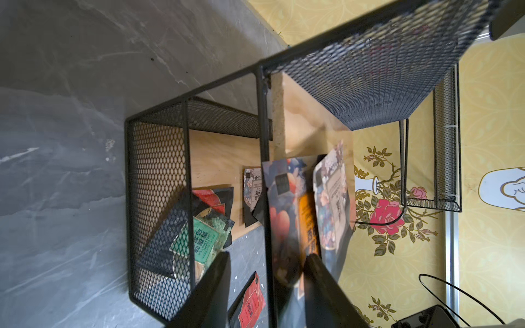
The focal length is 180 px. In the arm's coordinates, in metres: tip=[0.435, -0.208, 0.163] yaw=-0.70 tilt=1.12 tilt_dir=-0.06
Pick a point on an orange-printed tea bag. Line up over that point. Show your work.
Orange-printed tea bag: at (286, 216)
Where the gripper would land: (263, 262)
Offset right in the picture ≈ -0.002 m
Offset up in the picture ≈ 0.024 m
Picture right, in the arm's axes = (cos(yaw), sin(yaw)) = (cos(-0.70), sin(-0.70)) = (0.765, -0.644)
Picture up, in the arm's axes = (-sin(yaw), cos(yaw)) = (0.644, 0.765)
Move = offset right * picture right + offset up * picture up = -0.002 * (0.765, -0.644) + 0.024 * (0.644, 0.765) = (0.014, 0.020) m
Target = tip + move = (0.435, -0.208) + (0.014, 0.020) = (0.449, -0.188) m
Distance to move = sqrt(0.014^2 + 0.020^2) = 0.024 m
Lined up to begin with (within 0.02 m)? 0.024 >= 0.02, so no
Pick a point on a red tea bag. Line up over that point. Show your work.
Red tea bag: at (216, 198)
Where the gripper would land: (263, 262)
Offset right in the picture ≈ 0.094 m, ignoring height (the point only appears left of the landing spot because of the viewpoint)
Offset up in the picture ≈ 0.016 m
Picture right, in the arm's axes = (cos(yaw), sin(yaw)) = (cos(-0.70), sin(-0.70)) = (0.765, -0.644)
Picture up, in the arm's axes = (-sin(yaw), cos(yaw)) = (0.644, 0.765)
Move = offset right * picture right + offset up * picture up = 0.094 * (0.765, -0.644) + 0.016 * (0.644, 0.765) = (0.082, -0.048) m
Target = tip + move = (0.435, -0.208) + (0.082, -0.048) = (0.517, -0.256) m
Distance to move = sqrt(0.082^2 + (-0.048)^2) = 0.095 m
Lined up to begin with (within 0.02 m)? 0.095 >= 0.02, so no
